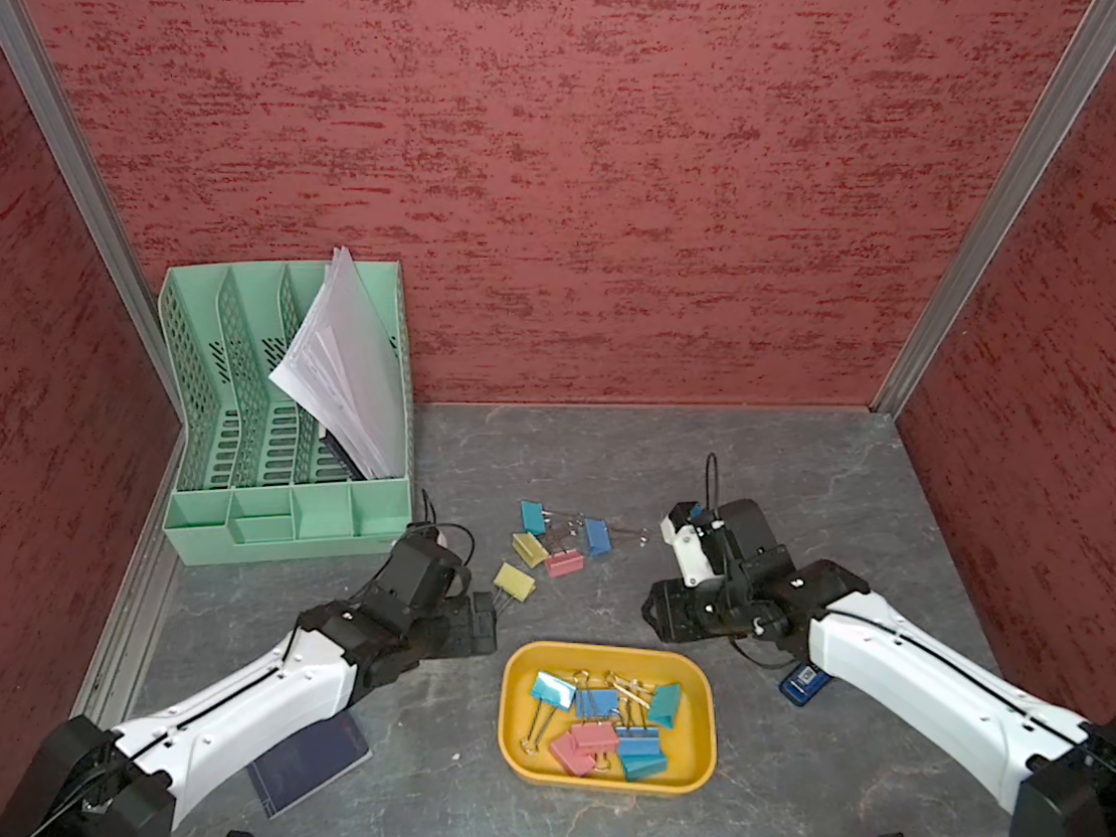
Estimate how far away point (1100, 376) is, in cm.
82.5
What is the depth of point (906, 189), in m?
0.966
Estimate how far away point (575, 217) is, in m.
0.995
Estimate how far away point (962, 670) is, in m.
0.506
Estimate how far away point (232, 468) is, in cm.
103.5
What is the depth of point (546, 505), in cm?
110.0
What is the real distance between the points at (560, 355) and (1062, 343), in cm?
66.5
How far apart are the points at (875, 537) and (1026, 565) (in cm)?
18.6
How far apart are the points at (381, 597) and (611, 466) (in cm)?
57.7
